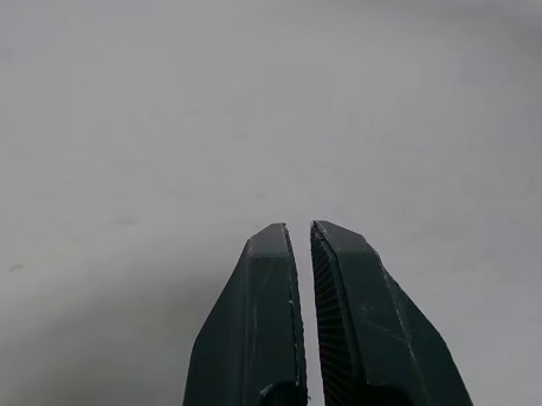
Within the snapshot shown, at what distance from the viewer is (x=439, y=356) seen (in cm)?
6.4

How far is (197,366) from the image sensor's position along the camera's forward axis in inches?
2.50

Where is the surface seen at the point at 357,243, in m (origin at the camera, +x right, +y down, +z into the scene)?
(0.016, 0.007, 0.084)

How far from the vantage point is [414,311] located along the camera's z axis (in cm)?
7.0

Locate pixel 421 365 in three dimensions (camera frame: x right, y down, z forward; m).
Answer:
(0.020, 0.022, 0.062)

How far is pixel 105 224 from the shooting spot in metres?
0.18

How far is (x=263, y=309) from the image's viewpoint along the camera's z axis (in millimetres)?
69

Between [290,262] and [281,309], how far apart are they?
0.039 feet

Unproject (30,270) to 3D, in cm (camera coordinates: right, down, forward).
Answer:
(-8.7, 2.5, 16.6)

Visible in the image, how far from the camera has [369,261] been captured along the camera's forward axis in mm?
78

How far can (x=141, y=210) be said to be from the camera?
187mm

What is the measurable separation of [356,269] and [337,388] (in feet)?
0.06

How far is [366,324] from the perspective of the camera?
2.60 inches

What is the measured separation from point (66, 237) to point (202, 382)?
136 mm

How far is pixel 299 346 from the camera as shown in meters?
0.07
